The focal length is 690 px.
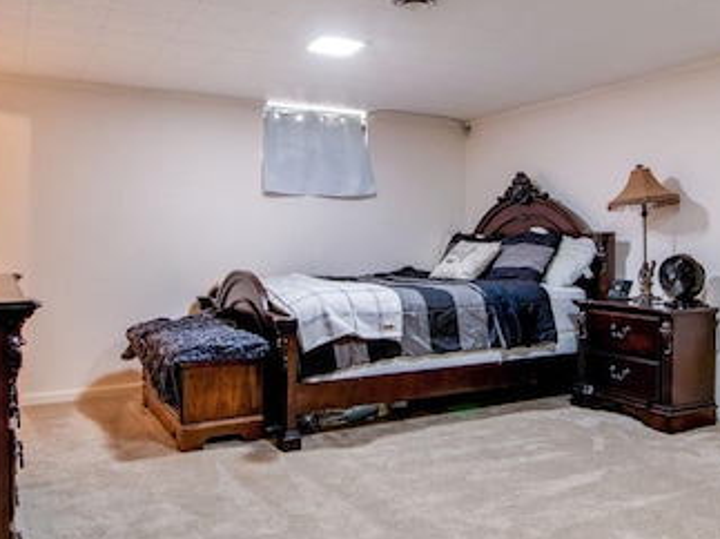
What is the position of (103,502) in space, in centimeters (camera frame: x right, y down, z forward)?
(-110, 100, 305)

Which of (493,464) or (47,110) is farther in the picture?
(47,110)

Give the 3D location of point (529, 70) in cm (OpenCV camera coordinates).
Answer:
(115, -135, 455)

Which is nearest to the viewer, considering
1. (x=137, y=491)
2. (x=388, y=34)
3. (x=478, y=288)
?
(x=137, y=491)

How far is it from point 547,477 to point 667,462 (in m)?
0.71

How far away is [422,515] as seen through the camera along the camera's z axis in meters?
2.85

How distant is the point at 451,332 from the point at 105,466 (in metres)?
2.08

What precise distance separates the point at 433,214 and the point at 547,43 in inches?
108

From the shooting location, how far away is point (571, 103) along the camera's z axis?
17.5 feet

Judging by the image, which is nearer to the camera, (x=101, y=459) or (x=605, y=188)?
(x=101, y=459)

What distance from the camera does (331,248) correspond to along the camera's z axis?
6022mm

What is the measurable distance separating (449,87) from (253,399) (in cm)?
275

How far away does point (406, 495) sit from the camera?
10.1ft

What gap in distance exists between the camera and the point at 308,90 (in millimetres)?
5274

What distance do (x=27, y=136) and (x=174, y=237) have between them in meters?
1.22

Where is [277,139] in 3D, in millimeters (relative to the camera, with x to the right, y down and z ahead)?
(-674, -1090, 5746)

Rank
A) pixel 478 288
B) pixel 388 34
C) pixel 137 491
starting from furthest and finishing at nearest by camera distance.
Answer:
pixel 478 288 > pixel 388 34 > pixel 137 491

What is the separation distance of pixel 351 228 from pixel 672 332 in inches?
116

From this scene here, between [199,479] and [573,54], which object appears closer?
[199,479]

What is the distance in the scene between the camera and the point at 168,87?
5224 mm

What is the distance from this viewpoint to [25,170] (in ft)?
16.1

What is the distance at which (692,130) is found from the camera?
4.38 meters

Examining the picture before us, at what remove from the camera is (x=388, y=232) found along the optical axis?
629 centimetres
